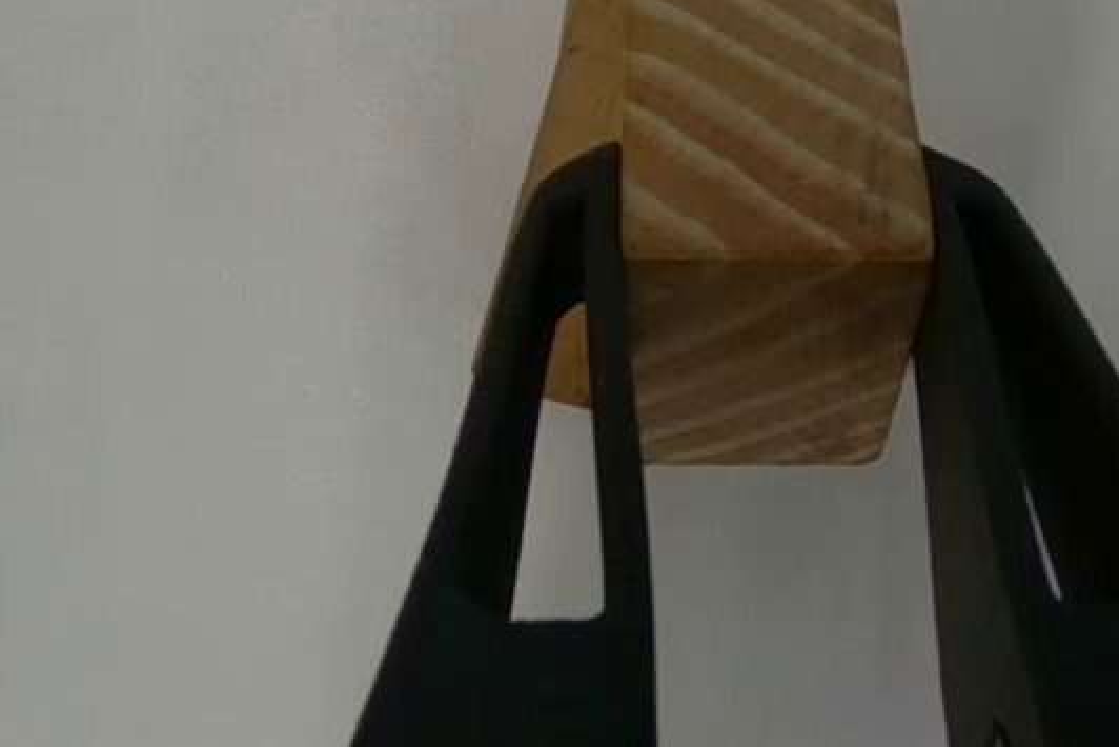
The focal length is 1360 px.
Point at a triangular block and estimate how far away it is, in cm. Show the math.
Position in the image: (772, 179)
Edges: (624, 225), (929, 195)
Size in pixels = sqrt((929 - 624)^2 + (225 - 195)^2) = 306 px
Physical size: about 2.6 cm
Depth = focal length * physical size / size in pixels = 1360 * 2.6 / 306 = 11.6 cm
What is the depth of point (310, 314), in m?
0.196
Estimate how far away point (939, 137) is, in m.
0.197
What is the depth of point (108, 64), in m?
0.189
